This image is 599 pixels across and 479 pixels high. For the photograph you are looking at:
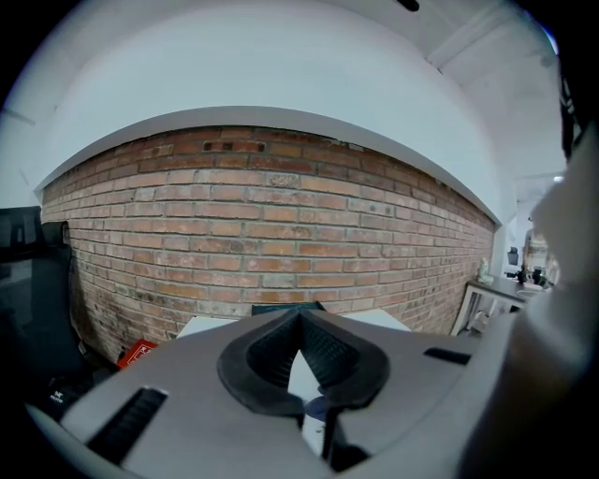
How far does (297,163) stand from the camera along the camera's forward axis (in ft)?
1.527

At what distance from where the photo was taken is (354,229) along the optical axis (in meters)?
0.523

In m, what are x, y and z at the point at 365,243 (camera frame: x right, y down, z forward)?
(0.262, 0.017, 0.537)

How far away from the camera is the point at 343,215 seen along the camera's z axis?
511 mm

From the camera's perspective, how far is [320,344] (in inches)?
3.08

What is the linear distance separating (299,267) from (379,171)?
0.523 m

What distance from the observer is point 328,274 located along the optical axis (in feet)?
1.699

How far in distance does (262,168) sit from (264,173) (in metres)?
0.018

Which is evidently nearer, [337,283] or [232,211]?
[232,211]

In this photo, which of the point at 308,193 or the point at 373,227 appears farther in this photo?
the point at 373,227

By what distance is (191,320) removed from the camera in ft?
1.330

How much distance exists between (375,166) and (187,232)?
30.62 inches

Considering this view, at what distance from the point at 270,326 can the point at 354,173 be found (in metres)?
0.580

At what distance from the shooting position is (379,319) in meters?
0.501

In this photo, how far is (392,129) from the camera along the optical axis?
1.235 feet

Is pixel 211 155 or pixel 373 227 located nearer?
pixel 211 155

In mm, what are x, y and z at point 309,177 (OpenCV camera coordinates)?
(33, -222, 478)

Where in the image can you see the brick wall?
(282, 216)
